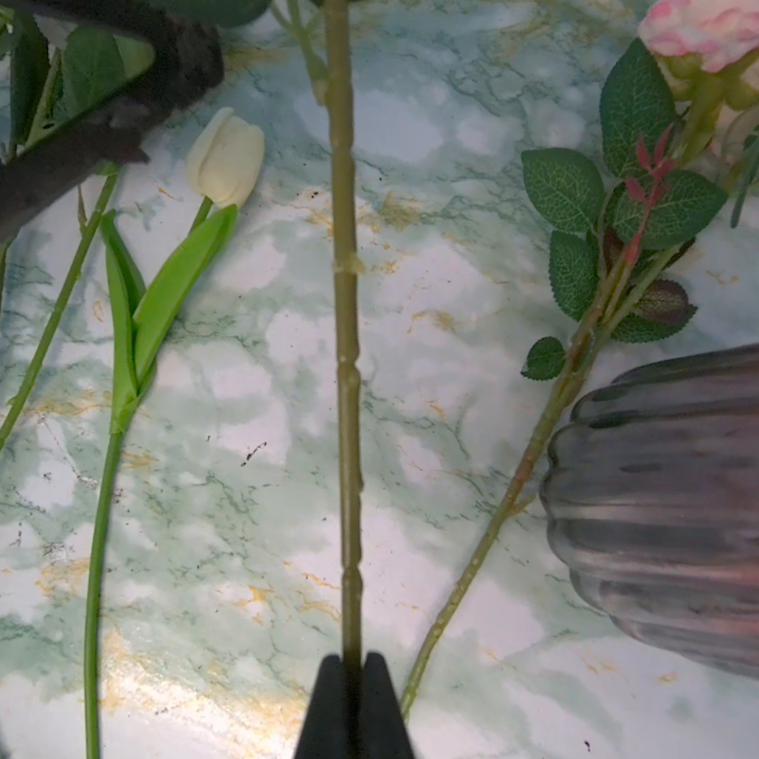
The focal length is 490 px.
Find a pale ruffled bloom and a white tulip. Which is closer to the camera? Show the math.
Pale ruffled bloom: pixel (735, 14), depth ~ 19.4 cm
White tulip: pixel (227, 156), depth ~ 24.4 cm
Compare the depths: 19.4 < 24.4
Answer: pale ruffled bloom
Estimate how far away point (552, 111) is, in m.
0.26
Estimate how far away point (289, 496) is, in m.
0.24
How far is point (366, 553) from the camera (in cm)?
22.8
